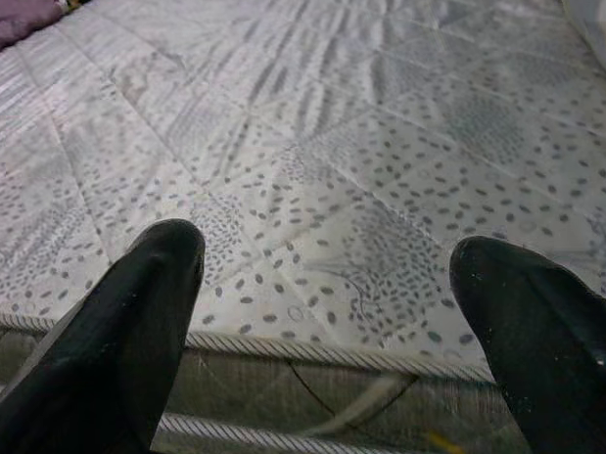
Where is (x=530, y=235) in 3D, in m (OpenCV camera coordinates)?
(0.155, 0.006, 0.268)

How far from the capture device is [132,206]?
0.367 metres

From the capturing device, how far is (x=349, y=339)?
0.237 metres

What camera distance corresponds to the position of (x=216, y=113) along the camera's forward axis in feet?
1.508

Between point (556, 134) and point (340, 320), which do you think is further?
point (556, 134)

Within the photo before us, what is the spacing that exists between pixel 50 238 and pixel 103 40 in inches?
21.77

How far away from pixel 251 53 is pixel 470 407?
1.730ft

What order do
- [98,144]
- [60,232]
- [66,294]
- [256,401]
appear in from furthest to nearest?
[98,144] → [60,232] → [66,294] → [256,401]

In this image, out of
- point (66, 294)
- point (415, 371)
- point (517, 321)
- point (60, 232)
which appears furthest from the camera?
point (60, 232)

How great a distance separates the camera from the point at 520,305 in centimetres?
7.4

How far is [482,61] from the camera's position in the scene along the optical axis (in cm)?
44.8

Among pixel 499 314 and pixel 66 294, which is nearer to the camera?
pixel 499 314

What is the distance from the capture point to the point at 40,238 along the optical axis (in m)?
0.361

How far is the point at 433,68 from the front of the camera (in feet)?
1.480

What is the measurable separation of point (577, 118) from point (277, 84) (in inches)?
12.53

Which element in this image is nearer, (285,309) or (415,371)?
(415,371)

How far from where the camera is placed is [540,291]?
0.070 m

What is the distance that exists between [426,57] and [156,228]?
0.471m

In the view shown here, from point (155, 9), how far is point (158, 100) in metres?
0.449

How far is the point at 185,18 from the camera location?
747mm

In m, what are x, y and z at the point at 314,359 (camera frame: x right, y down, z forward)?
(0.007, 0.078, 0.232)

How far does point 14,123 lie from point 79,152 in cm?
18.3

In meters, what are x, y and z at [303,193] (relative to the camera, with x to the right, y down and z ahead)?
(0.000, -0.029, 0.336)
